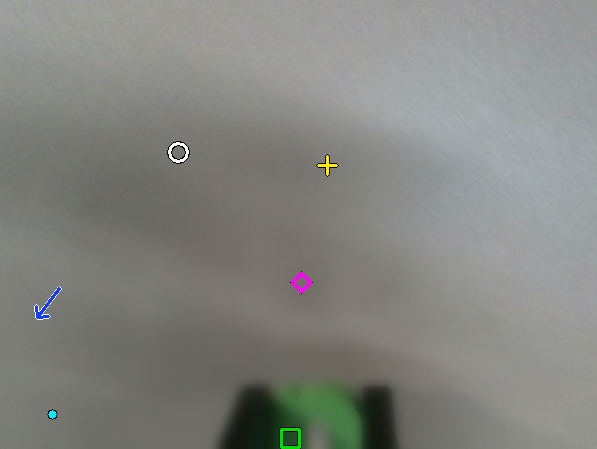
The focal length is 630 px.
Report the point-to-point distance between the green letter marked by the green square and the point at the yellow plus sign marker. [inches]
2.8 inches
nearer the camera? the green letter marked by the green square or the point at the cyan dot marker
The green letter marked by the green square
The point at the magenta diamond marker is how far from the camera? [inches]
7.0 inches
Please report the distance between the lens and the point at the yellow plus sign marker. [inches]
6.8 inches
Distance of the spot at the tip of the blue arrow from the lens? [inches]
7.3 inches
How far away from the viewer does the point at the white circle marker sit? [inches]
6.9 inches
